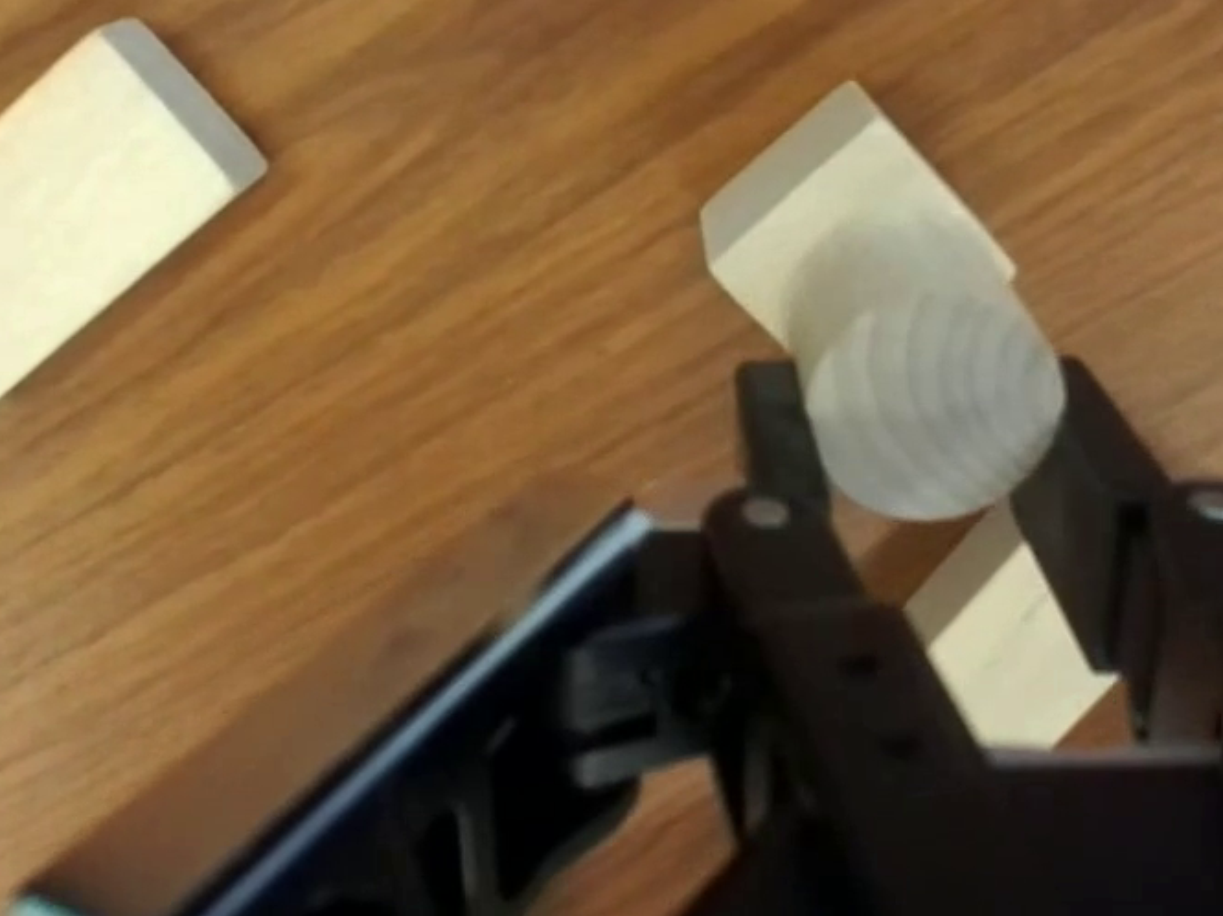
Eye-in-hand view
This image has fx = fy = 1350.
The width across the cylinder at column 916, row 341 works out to 2.7 cm.
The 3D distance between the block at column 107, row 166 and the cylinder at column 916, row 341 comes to 11.3 cm.
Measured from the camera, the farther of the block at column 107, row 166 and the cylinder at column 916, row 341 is the block.
